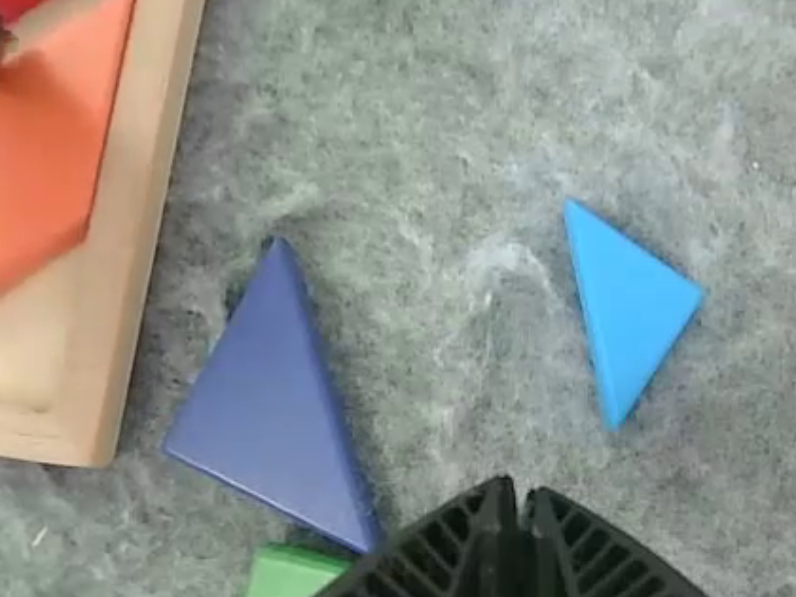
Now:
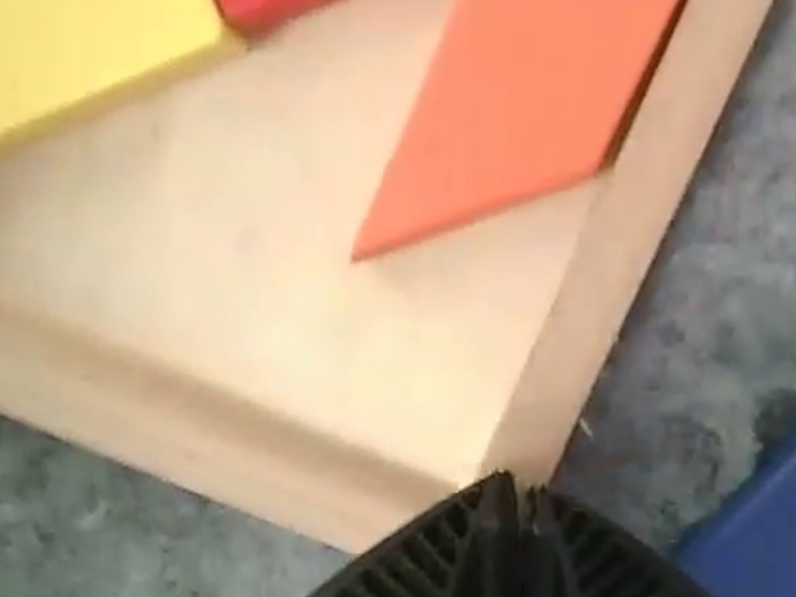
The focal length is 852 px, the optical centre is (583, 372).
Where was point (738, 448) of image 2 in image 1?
[216, 319]
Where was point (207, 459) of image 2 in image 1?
out of view
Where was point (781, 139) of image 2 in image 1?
[200, 109]
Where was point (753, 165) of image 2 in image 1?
[185, 129]
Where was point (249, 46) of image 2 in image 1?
out of view
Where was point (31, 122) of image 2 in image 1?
out of view
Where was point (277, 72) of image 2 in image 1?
out of view
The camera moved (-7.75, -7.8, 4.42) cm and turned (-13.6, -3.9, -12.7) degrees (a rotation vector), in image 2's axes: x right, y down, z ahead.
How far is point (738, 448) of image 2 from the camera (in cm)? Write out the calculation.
In image 1: (216, 319)
Lens distortion: small
With the camera's turn undone = (216, 319) rotated by (13.6, 3.9, 12.7) degrees = (308, 38)
Disparity in x = 308 - 738 = -430 px
Pixels from centre = 308 - 583 = -275 px
Depth = (focal length * move right - pixels from centre * move ahead) / disparity = (852 * (-7.75) - (-275) * 4.42) / (-430) = (-6603 - (-1215.5)) / (-430) = -5387.5 / (-430) = 12.5 cm
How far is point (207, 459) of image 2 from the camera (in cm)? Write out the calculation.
In image 1: out of view, so can't triangulate
Estimated depth ≈ 12.2 cm
